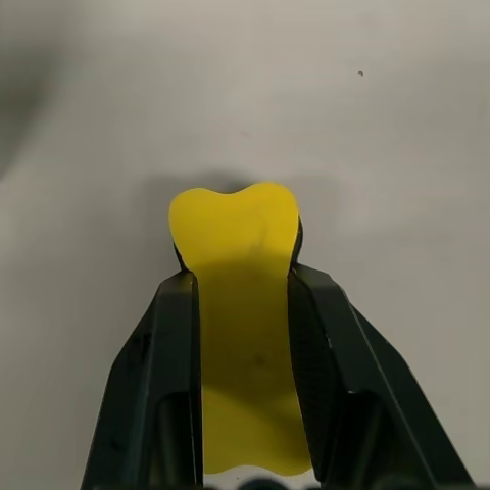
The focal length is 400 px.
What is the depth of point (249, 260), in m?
0.091
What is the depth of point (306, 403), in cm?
7.7
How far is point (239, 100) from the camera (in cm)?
10.8
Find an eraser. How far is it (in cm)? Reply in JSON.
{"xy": [239, 336], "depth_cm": 9.0}
